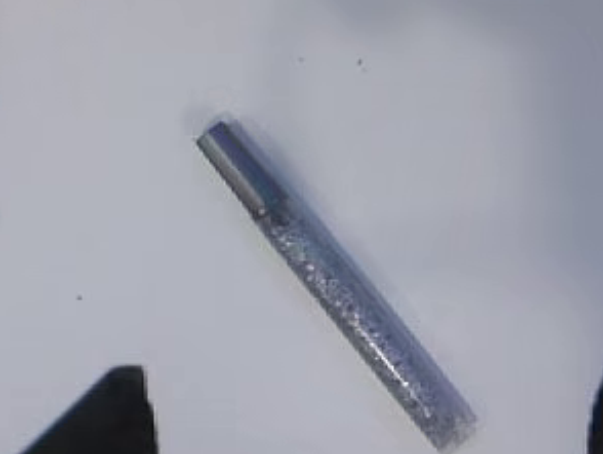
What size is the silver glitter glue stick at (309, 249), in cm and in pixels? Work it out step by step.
Physical span: about 12.9 cm
Opposite edges: (212, 127), (463, 442)
Span in the image = sqrt((463 - 212)^2 + (442 - 127)^2) = 403 px
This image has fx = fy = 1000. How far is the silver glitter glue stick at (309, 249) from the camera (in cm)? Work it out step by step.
Depth = focal length * physical span / span in the image = 1000 * 12.9 / 403 = 32.0 cm
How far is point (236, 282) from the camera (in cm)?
33.3
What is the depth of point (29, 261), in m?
0.338
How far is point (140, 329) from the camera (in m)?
0.337
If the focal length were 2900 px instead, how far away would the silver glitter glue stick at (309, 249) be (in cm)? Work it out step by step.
Depth = focal length * physical span / span in the image = 2900 * 12.9 / 403 = 92.8 cm
